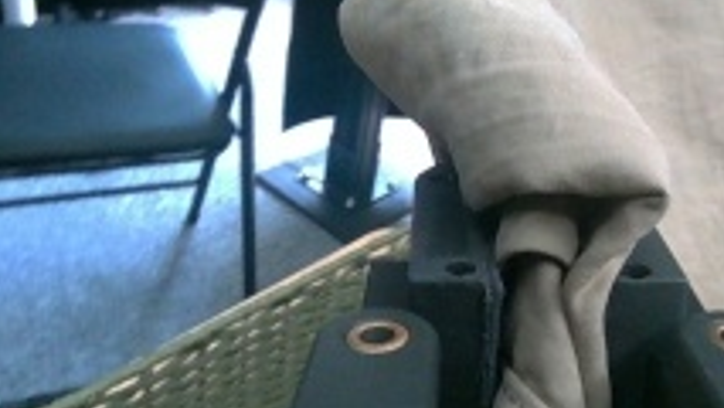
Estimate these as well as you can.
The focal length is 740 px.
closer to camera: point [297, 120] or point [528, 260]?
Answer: point [528, 260]
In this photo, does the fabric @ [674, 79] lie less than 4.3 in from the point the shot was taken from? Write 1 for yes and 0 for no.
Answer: 0
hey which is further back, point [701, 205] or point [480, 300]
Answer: point [701, 205]
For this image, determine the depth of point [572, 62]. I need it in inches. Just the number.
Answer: 3.7
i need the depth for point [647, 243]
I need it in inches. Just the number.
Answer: 3.5
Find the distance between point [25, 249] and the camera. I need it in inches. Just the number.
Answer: 57.2
